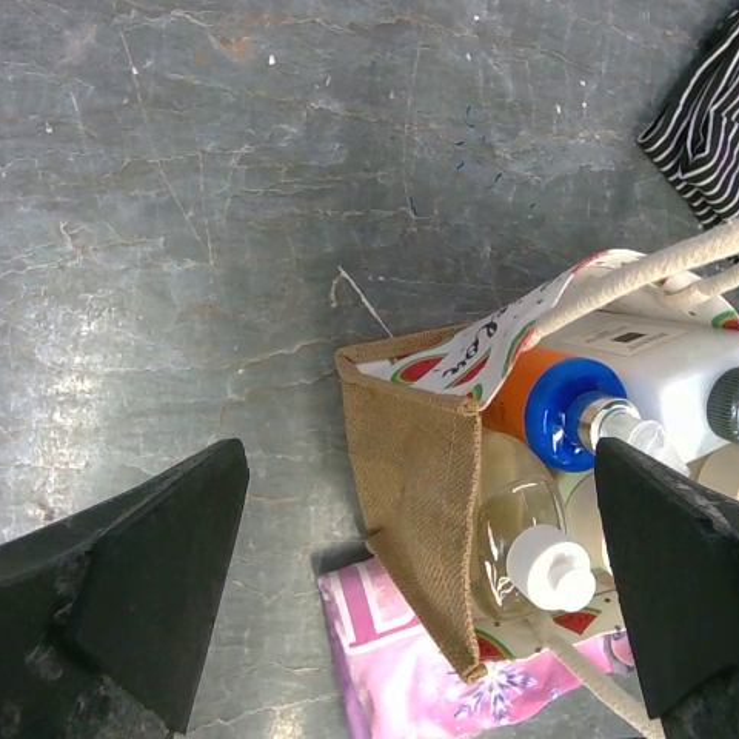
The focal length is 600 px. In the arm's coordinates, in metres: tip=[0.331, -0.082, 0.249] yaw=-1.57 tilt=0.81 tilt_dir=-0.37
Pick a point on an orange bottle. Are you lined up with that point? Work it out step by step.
Orange bottle: at (518, 393)
Spot straight below the gripper: (281, 351)
Offset right in the image: about 0.093 m
Offset up in the image: about -0.012 m
Image right, in the arm's axes = (cos(yaw), sin(yaw)) = (cos(-1.57), sin(-1.57)) = (0.001, -1.000)
Image up, in the arm's axes = (-sin(yaw), cos(yaw)) = (1.000, 0.001)
Move = offset right * image right + offset up * image up = 0.093 * (0.001, -1.000) + (-0.012) * (1.000, 0.001) = (-0.012, -0.093) m
New position = tip + move = (0.331, -0.082) + (-0.012, -0.093) = (0.319, -0.175) m
Distance to move = sqrt((-0.012)^2 + (-0.093)^2) = 0.094 m
Lined up (within 0.02 m)? 0.094 >= 0.02, so no
